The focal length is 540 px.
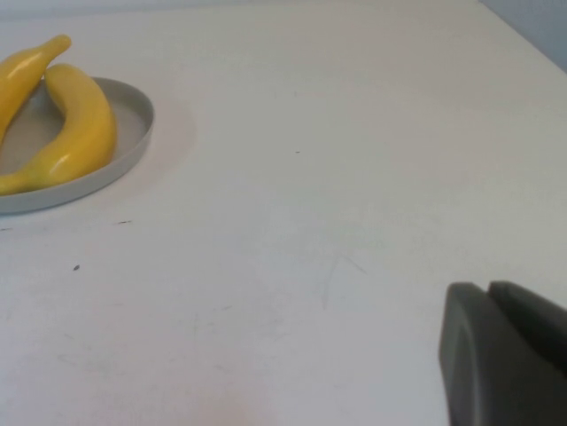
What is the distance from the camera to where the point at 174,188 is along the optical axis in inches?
16.11

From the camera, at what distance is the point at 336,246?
35.3 centimetres

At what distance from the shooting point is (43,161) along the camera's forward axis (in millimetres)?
386

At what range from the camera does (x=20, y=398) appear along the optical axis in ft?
0.882

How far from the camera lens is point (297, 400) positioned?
264 millimetres

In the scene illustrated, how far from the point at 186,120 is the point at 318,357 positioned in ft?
0.953

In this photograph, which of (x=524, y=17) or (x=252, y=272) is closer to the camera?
(x=252, y=272)

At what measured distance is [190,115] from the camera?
50.3 cm

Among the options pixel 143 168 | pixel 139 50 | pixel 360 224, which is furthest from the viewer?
pixel 139 50

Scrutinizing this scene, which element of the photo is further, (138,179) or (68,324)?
(138,179)

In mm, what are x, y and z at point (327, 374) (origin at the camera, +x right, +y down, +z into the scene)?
(23, 76, 276)

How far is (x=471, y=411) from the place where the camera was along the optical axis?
3.85 inches

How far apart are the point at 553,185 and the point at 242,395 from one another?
282 mm

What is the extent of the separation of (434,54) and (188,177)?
34.1 cm

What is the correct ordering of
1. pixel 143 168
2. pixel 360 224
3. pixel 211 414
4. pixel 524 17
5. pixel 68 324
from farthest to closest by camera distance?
pixel 524 17 > pixel 143 168 > pixel 360 224 > pixel 68 324 > pixel 211 414

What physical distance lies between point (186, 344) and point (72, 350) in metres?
0.061

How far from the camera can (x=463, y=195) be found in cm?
39.4

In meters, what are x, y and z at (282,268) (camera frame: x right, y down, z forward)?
(0.000, 0.028, 0.337)

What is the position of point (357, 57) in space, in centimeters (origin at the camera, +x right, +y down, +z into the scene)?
(8.5, -18.7, 60.5)

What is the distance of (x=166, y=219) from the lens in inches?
14.92

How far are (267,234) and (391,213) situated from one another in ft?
0.293

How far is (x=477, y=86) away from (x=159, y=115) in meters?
0.312
